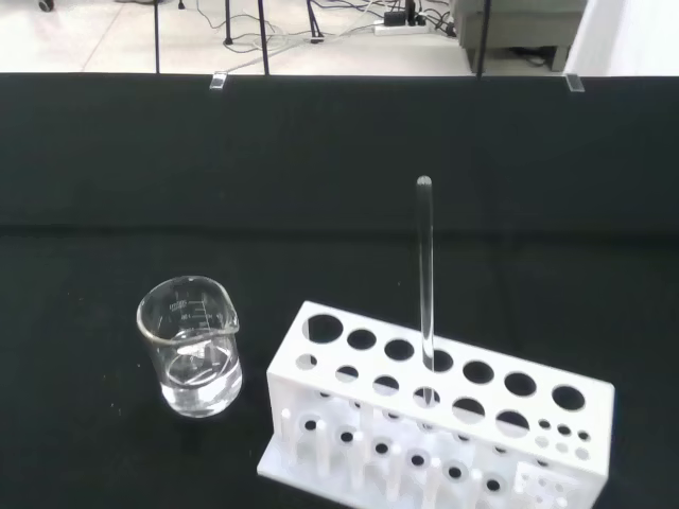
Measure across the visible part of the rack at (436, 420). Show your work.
Physical size ≈ 22.5 cm
Edges: (270, 387), (606, 478)
Size in pixels = √((606 − 270)² + (478 − 387)²) = 348 px
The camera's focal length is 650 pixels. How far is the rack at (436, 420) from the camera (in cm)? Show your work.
Depth = focal length × physical size / size in pixels = 650 × 22.5 / 348 = 42.0 cm
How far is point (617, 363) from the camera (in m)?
0.563
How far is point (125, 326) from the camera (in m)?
0.595
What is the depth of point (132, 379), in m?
0.554
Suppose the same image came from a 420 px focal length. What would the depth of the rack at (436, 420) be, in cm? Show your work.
Depth = focal length × physical size / size in pixels = 420 × 22.5 / 348 = 27.2 cm
